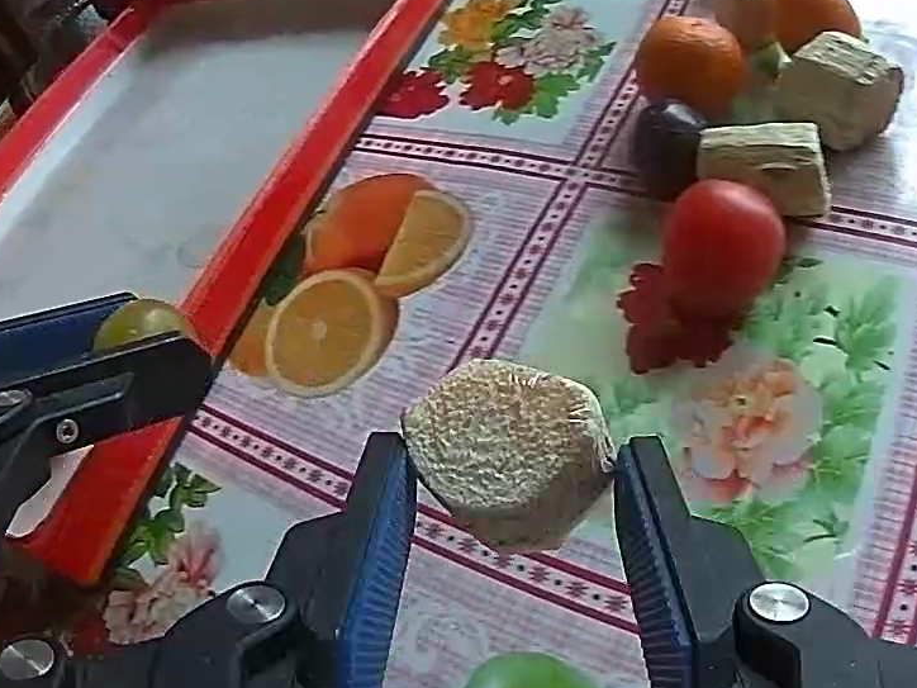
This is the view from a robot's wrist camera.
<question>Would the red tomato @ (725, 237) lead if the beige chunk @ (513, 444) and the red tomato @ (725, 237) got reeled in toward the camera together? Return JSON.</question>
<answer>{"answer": "no"}</answer>
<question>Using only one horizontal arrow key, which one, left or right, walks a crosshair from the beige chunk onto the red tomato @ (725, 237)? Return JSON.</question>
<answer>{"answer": "right"}</answer>
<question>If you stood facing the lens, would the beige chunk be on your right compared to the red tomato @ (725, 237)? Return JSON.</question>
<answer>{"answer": "yes"}</answer>
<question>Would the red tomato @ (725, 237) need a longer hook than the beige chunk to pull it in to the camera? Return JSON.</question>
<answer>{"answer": "yes"}</answer>
